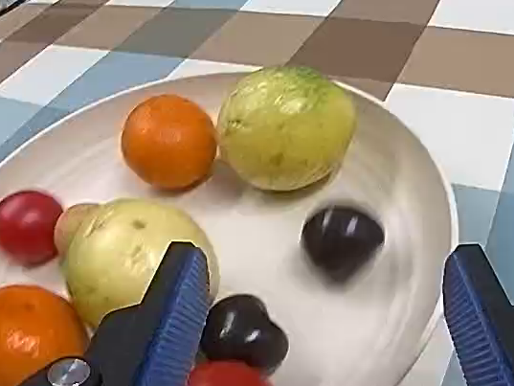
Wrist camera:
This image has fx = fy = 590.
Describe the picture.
A gripper with blue ridged fingers hovers over a pale round plate of colourful fruit-like items on a checked cloth.
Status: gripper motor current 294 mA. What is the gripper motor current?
The gripper motor current is 294 mA.
The dark plum near <343, 240> — how wide is it in reality?
2.8 cm
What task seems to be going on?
A gripper seems to be reaching over a plate to pick up a piece of fruit.
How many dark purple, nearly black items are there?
Two of them.
